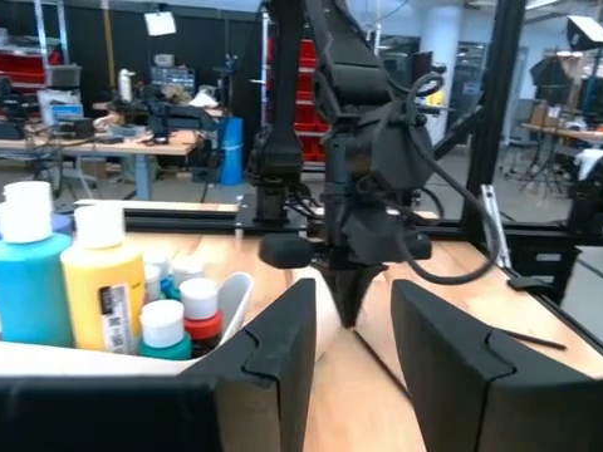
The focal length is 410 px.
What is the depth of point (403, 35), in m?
4.587
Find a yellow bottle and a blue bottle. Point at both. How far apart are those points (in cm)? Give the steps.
Yellow bottle: pixel (102, 263), depth ≈ 25.1 cm
Blue bottle: pixel (20, 258), depth ≈ 25.0 cm
Offset in the image plane ≈ 5.1 cm
Depth offset = 25.1 - 25.0 = 0.1 cm
Distance = √(offset in the image plane² + depth offset²) = √(5.1² + 0.1²) = 5.1 cm
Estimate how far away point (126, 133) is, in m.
2.064
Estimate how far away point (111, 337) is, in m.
0.264
